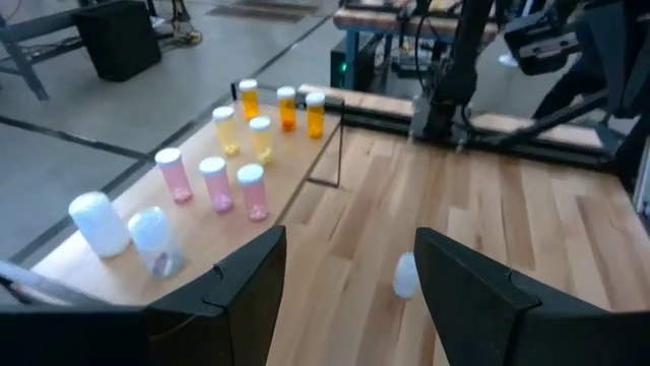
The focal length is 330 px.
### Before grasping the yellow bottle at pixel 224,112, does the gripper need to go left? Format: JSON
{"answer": true}

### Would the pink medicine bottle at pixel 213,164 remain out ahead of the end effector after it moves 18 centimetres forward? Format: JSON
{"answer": true}

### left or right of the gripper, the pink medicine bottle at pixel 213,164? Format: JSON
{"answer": "left"}

